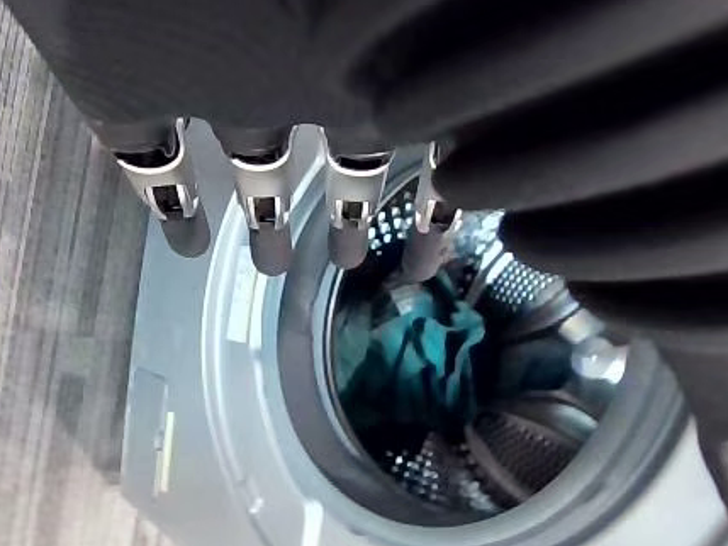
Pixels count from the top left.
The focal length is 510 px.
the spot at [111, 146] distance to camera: 11.8 cm
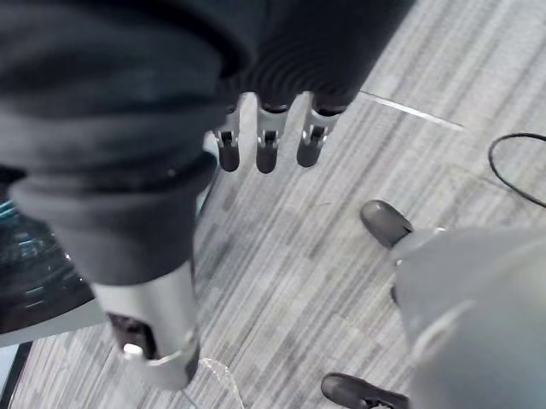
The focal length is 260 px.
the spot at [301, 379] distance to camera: 61.7 cm
